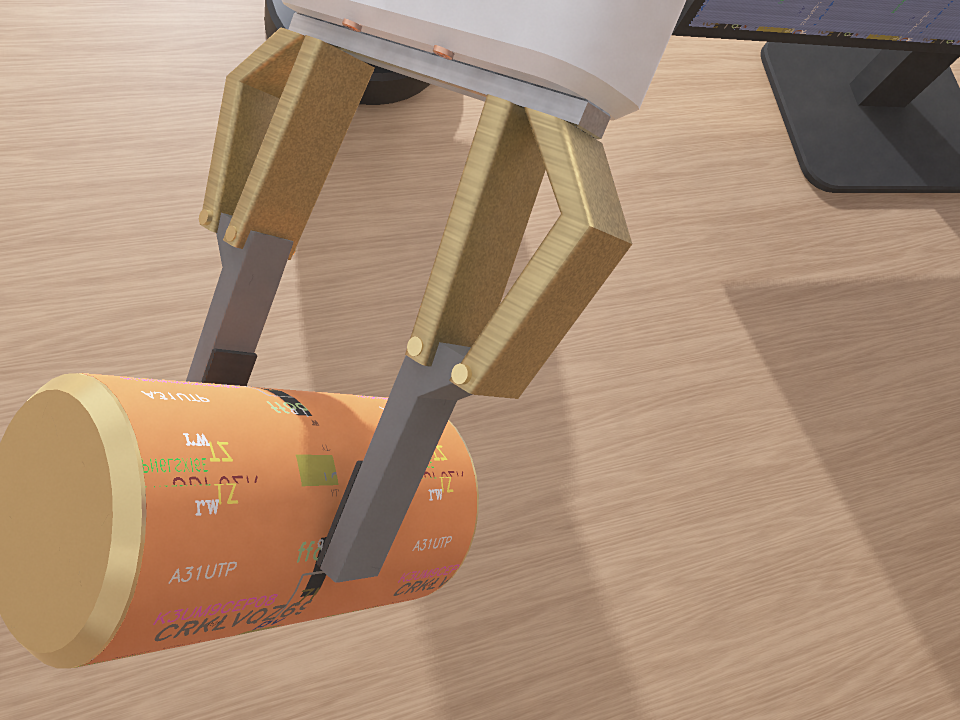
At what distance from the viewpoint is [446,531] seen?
0.25 meters

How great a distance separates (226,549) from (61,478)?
0.04 m

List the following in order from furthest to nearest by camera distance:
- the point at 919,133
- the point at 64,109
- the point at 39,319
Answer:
the point at 919,133 > the point at 64,109 > the point at 39,319

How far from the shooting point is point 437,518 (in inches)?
9.75

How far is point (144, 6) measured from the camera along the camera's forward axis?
0.64m

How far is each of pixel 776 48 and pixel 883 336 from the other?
0.29 metres

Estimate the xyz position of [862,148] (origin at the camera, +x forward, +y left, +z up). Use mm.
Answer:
(770, -347, 192)

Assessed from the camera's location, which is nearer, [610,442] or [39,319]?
[39,319]

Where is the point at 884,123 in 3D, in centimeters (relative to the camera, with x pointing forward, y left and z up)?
(79.1, -37.7, 22.1)

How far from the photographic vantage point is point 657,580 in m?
0.56

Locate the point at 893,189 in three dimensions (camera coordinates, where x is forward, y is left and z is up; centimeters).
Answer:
(76.3, -37.2, 15.3)

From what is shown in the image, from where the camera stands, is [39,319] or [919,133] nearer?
[39,319]

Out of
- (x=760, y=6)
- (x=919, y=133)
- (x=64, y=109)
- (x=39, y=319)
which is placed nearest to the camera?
(x=39, y=319)

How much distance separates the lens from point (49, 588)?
0.18 meters

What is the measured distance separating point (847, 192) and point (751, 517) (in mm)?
329

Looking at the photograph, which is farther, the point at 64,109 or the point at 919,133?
the point at 919,133

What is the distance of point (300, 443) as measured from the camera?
0.21m

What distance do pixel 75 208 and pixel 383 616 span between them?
33.2 centimetres

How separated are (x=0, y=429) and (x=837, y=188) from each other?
671mm

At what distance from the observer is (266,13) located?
63.4cm

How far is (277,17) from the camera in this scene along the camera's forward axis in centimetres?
62.1

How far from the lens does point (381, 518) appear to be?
209mm
